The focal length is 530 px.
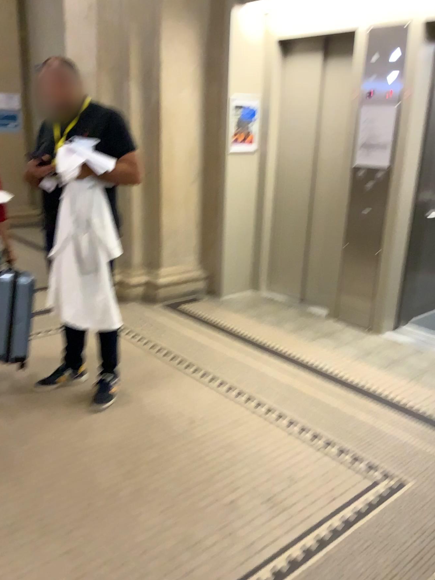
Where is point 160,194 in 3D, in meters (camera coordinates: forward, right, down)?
(4.45, -0.48, -0.81)

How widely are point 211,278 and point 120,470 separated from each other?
2721 millimetres

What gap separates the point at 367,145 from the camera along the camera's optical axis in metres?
3.83

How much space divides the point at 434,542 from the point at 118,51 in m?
3.94

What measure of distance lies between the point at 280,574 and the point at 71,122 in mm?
2187

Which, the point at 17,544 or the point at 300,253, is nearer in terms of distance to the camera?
the point at 17,544

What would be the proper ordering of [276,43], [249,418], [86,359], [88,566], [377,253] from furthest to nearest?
[276,43] → [377,253] → [86,359] → [249,418] → [88,566]

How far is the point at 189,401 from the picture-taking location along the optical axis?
2999 millimetres

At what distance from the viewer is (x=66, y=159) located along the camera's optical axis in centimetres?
251

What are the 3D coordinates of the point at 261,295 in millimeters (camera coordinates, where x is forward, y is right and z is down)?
(4935, 412, 52)

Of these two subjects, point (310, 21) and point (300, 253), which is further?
point (300, 253)

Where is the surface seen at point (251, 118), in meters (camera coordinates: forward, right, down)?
(4.48, 0.29, -1.46)

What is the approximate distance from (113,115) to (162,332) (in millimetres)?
1843

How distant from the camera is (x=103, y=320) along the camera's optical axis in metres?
2.74

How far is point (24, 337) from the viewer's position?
294cm

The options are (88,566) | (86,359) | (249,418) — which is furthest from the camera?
(86,359)

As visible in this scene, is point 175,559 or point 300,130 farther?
point 300,130

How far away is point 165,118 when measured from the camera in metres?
4.32

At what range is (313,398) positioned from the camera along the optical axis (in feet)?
10.1

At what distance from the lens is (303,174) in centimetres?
451

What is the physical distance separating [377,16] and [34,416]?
338 cm

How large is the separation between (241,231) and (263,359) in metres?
1.54

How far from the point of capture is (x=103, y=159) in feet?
8.44
